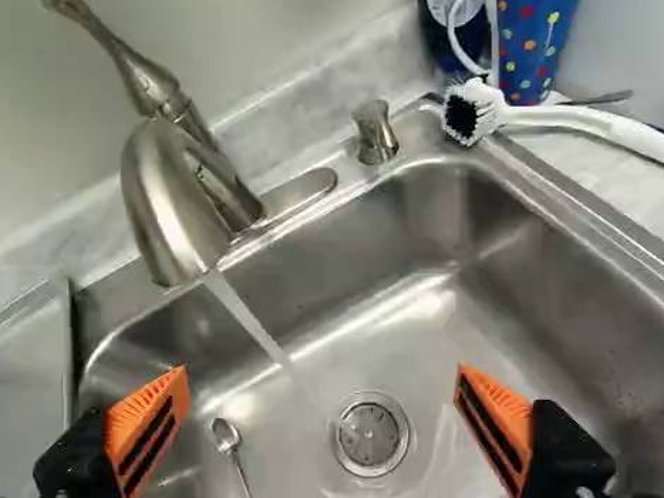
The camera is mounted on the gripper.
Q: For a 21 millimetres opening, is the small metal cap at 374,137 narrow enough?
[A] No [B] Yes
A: A
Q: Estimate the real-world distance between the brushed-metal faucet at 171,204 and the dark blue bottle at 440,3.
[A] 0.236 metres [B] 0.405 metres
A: B
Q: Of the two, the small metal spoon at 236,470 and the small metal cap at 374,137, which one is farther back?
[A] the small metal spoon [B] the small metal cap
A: A
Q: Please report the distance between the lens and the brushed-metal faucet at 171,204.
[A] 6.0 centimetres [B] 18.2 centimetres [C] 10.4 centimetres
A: B
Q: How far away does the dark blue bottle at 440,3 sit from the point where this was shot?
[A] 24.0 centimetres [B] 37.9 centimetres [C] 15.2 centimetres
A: B
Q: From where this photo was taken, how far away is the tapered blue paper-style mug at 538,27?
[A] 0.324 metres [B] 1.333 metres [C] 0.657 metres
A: A
